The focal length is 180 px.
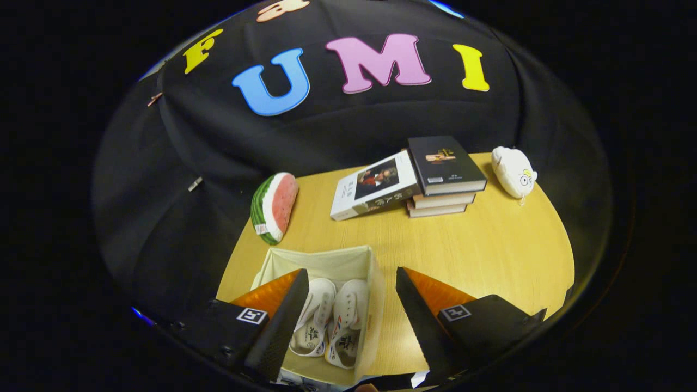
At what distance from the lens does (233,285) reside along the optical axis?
0.45 metres

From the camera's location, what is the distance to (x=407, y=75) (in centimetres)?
47.2

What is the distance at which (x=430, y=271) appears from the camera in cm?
34.8

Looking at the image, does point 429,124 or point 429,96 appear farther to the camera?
point 429,124

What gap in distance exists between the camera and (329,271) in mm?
323

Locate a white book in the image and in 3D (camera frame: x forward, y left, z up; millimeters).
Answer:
(375, 185), at (475, -61, 54)

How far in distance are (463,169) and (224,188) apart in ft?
3.35

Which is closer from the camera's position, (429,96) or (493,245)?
(493,245)

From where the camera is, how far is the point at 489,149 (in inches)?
27.07

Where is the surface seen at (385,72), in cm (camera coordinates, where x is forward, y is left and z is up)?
(46.9, -11.8, 54.4)

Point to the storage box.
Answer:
(375, 305)

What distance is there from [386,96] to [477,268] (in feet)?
2.28

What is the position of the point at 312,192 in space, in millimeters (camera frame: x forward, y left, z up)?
(674, 157, 47)

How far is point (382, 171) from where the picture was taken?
505 mm

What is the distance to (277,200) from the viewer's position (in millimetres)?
525

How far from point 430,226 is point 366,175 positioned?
0.26 meters

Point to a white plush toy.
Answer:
(513, 171)

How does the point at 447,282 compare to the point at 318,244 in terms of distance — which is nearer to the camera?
the point at 447,282

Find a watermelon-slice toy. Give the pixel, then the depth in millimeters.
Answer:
(274, 207), 510 millimeters

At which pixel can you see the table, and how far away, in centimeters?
[490, 256], 31.8 centimeters

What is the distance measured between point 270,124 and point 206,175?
46.2cm

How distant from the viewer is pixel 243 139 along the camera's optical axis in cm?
62.8
